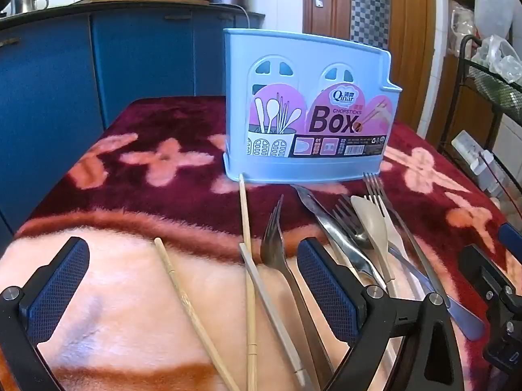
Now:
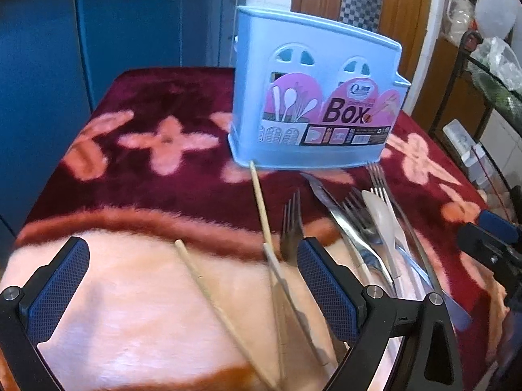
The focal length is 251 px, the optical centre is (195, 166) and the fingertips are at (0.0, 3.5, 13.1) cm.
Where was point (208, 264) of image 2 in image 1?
[184, 262]
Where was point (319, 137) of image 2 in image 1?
[308, 148]
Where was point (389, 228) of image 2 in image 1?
[381, 234]
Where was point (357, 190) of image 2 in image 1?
[347, 197]
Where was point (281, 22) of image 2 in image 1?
[259, 37]
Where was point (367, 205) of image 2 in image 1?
[356, 211]
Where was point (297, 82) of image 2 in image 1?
[278, 93]
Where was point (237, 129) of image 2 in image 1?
[228, 144]
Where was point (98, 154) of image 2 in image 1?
[101, 168]
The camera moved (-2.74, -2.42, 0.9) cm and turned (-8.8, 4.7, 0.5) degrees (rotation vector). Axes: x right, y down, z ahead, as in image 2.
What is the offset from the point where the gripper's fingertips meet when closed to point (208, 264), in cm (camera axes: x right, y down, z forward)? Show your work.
In image 1: (184, 262)
Lens distortion: small
Without the rotation = (184, 262) rotated by (8.8, -4.7, -0.5) degrees = (165, 221)
Shift in x = 165 − 208 = -43 px
Pixels from centre = 165 − 195 = -30 px
Depth = (focal length × move right − pixels from centre × move ahead) / shift = (251 × (-2.74) − (-30) × 0.9) / (-43) = (-687.74 − (-27)) / (-43) = -660.74 / (-43) = 15.4 cm
Right of the camera ≈ 0.9 cm
Down from the camera ≈ 6.4 cm
Offset = (right, down, depth) − fingertips = (0.9, 6.4, 15.4) − (0.0, 3.5, 13.1) = (0.9, 2.9, 2.3) cm
Between the fingers? no
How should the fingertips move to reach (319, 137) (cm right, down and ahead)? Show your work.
In image 1: (308, 148)
Lens distortion: too large to triangulate
Depth ≈ 21.1 cm
Right of the camera ≈ 11.5 cm
Down from the camera ≈ -2.7 cm
Offset = (right, down, depth) − fingertips = (11.5, -2.7, 21.1) − (0.0, 3.5, 13.1) = (11.5, -6.2, 8.0) cm
Between the fingers? no
